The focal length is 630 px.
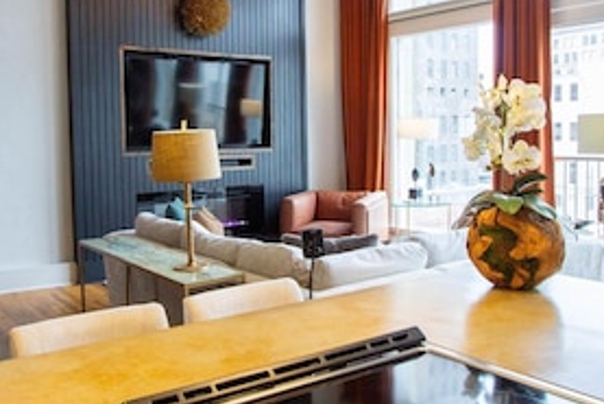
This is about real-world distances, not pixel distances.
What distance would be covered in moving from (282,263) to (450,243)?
3.28ft

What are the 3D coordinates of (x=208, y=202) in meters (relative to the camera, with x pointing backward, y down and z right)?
(-6.47, -0.01, -0.98)

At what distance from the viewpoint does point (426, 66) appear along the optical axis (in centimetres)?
708

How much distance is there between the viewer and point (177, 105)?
6.24m

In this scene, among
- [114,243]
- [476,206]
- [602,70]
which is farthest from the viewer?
[602,70]

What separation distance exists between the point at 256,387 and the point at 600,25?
505cm

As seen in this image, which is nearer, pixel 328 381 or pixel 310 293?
pixel 328 381

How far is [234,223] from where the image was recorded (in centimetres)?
672

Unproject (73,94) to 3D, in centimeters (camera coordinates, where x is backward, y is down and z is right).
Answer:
(-565, -98, -211)

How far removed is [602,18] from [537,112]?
390 centimetres

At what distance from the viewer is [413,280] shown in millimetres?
2058

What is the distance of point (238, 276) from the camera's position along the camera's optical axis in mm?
3195

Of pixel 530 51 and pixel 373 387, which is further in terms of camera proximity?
pixel 530 51

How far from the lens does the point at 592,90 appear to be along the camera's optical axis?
211 inches

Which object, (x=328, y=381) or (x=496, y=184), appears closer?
(x=328, y=381)

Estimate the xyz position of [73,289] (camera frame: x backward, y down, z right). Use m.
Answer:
(-5.67, 0.78, -2.08)

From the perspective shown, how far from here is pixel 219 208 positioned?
6.58 meters

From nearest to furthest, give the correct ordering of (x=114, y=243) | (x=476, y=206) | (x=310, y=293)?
(x=476, y=206) → (x=310, y=293) → (x=114, y=243)

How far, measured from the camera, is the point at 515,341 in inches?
57.1

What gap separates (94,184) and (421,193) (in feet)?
11.2

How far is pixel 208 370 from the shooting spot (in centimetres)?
126

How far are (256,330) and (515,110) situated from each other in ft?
3.04

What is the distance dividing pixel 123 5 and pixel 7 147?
171 centimetres
